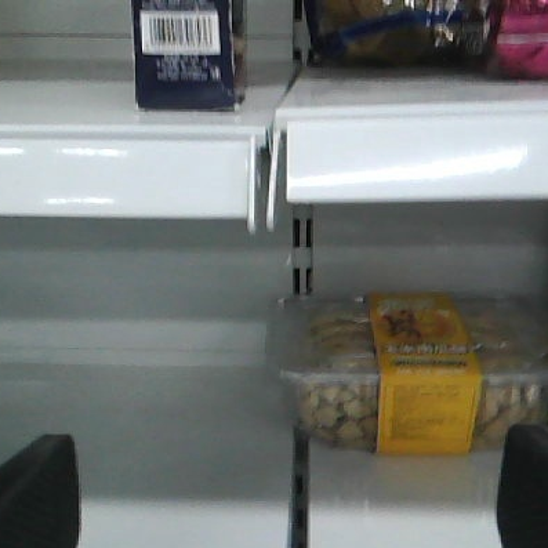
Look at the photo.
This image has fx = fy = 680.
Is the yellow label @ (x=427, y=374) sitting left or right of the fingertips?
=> right
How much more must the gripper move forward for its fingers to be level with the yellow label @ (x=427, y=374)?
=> 0.351 m
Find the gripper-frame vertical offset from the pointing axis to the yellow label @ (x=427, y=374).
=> 0.155 m down
